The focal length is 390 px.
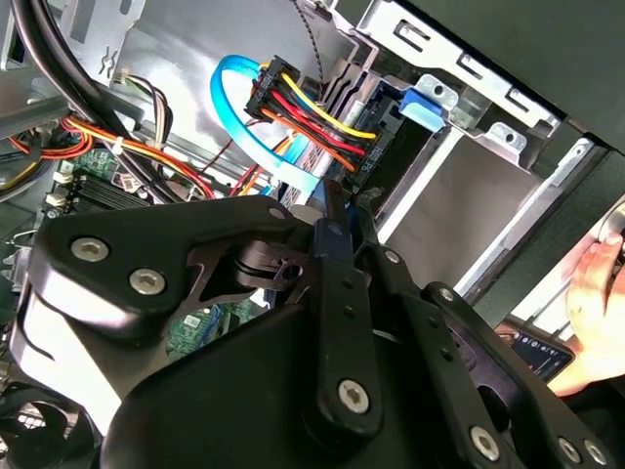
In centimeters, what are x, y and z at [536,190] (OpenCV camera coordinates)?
(9.1, -1.7, 15.5)

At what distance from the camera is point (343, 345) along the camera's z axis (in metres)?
0.073

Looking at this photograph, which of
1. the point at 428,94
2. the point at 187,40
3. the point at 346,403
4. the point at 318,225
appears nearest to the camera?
the point at 346,403

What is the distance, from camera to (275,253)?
11.0 centimetres

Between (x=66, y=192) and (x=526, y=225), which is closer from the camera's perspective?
(x=526, y=225)

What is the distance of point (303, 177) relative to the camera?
0.168m

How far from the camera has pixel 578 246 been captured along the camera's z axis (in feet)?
1.217

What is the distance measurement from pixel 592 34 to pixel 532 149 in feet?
0.134

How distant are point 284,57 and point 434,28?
0.586ft

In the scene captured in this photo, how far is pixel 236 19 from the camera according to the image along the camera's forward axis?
0.878 ft

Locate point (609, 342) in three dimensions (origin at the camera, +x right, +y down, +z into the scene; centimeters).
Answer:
(28.9, 10.7, 37.0)

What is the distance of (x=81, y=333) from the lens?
0.219 ft

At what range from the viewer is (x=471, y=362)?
10.4 cm

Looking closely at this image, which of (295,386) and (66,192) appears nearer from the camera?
(295,386)

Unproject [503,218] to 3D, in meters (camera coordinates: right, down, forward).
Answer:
(0.095, -0.007, 0.191)

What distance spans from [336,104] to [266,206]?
4.40 inches

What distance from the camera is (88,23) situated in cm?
21.3

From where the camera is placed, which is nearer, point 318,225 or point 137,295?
point 137,295

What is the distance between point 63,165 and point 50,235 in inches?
10.59

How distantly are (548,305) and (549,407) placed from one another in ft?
1.229

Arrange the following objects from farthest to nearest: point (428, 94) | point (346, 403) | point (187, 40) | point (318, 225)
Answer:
point (187, 40)
point (428, 94)
point (318, 225)
point (346, 403)

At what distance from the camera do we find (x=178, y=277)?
0.242 feet
